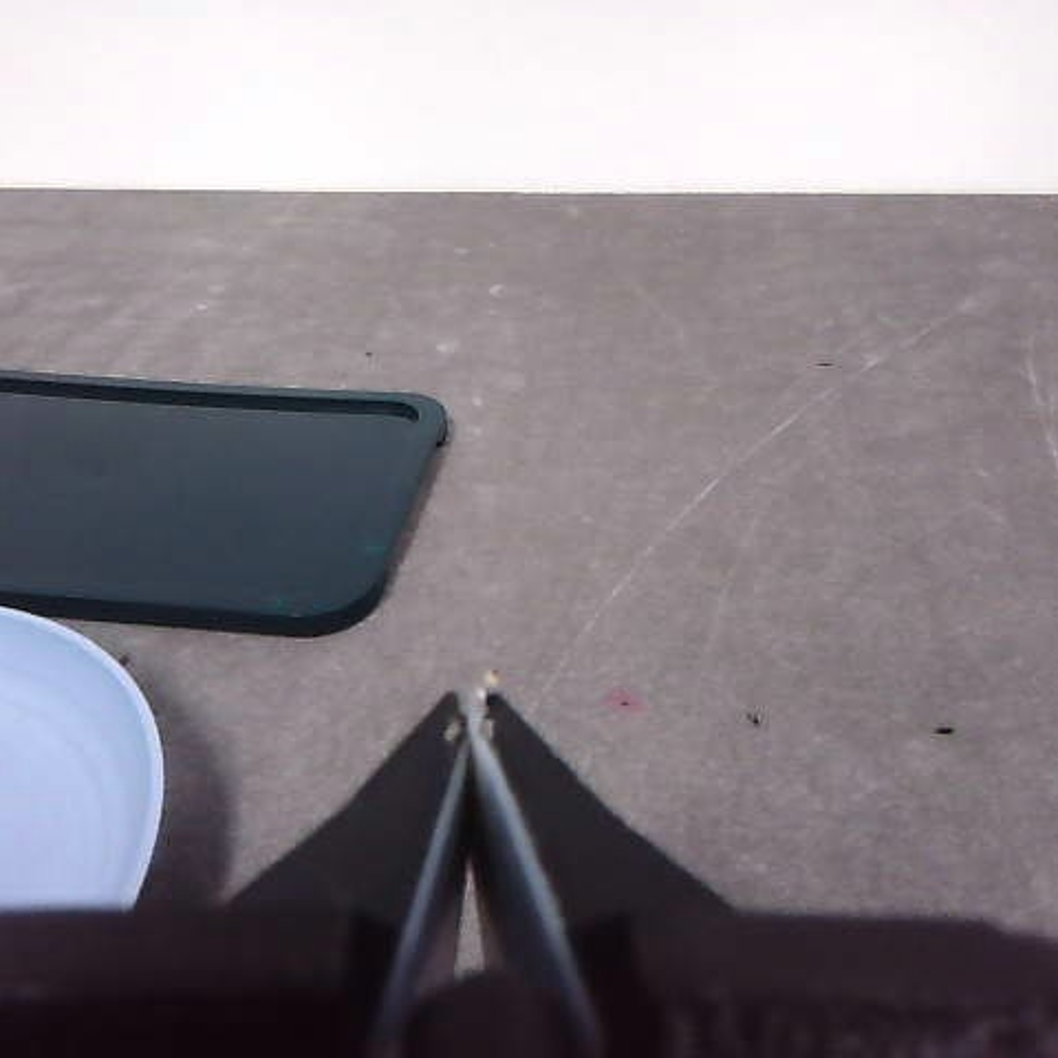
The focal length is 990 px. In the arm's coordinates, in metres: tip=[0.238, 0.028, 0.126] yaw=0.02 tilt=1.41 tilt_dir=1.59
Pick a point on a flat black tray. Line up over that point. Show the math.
Flat black tray: pixel (100, 497)
Where the gripper would land: below the picture
Gap right in the picture: about -0.146 m
Gap up in the picture: about 0.253 m
Picture right, in the arm's axes = (cos(yaw), sin(yaw)) = (cos(0.02), sin(0.02)) = (1.000, 0.020)
Picture up, in the arm's axes = (-sin(yaw), cos(yaw)) = (-0.020, 1.000)
Move = gap right * picture right + gap up * picture up = -0.146 * (1.000, 0.020) + 0.253 * (-0.020, 1.000) = (-0.151, 0.250) m
New position = tip + move = (0.238, 0.028) + (-0.151, 0.250) = (0.087, 0.278) m
Distance to move = sqrt((-0.151)^2 + 0.250^2) = 0.292 m
Lined up before the move (within 0.02 m)? 0.292 >= 0.02, so no
